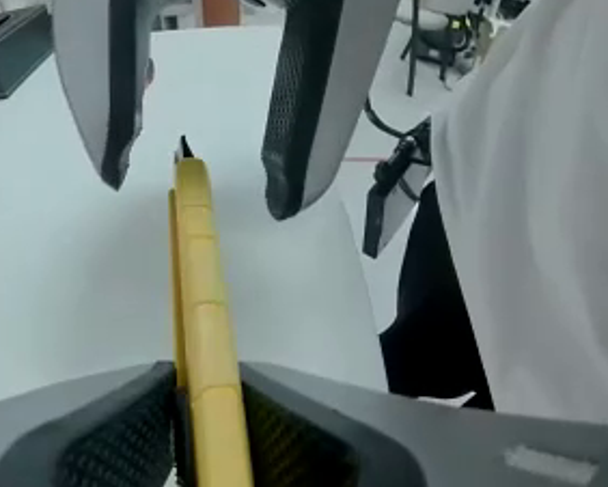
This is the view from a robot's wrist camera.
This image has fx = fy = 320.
1. please estimate depth for the yellow knife @ (x=201, y=330)
[A] 184mm
[B] 97mm
[B] 97mm
2. I'd like the distance from the camera to the spot at pixel (x=242, y=39).
[A] 316mm
[B] 202mm
[C] 129mm
[D] 494mm
[D] 494mm
3. From the camera, how far is the spot at pixel (x=341, y=205)?
[A] 295mm
[B] 527mm
[A] 295mm
4. in the picture how much farther away the spot at pixel (x=14, y=102) is than the spot at pixel (x=83, y=24)
[A] 131mm
[B] 186mm
[C] 264mm
[D] 375mm
[C] 264mm
5. Of the spot at pixel (x=335, y=399) and the spot at pixel (x=203, y=39), which lies nearer to the camera?
[A] the spot at pixel (x=335, y=399)
[B] the spot at pixel (x=203, y=39)
[A] the spot at pixel (x=335, y=399)
6. Estimate how far the yellow knife @ (x=201, y=330) lies from the spot at pixel (x=203, y=39) in the physical scene.
[A] 261mm
[B] 1194mm
[C] 558mm
[C] 558mm
7. I'm wondering how far the spot at pixel (x=335, y=399) is from the spot at pixel (x=14, y=102).
[A] 551mm
[B] 262mm
[A] 551mm
8. Kindly provide the distance between the spot at pixel (x=341, y=205) and the spot at pixel (x=83, y=24).
[A] 253mm
[B] 462mm
[A] 253mm
